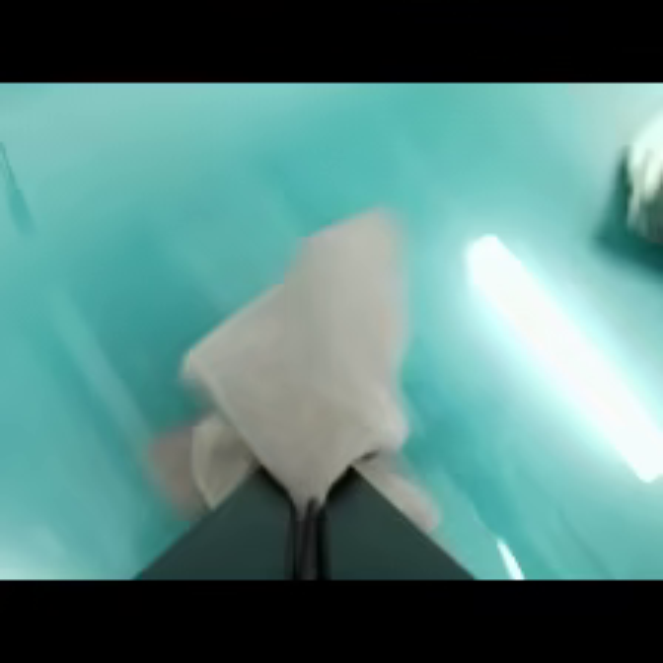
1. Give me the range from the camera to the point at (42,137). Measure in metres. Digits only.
0.524
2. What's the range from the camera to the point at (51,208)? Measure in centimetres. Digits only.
50.9
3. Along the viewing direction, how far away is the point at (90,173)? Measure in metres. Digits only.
0.523
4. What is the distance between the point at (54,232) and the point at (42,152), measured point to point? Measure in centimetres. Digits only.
6.4
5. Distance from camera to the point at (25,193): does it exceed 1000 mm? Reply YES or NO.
NO.
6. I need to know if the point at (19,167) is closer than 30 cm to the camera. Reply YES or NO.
NO.
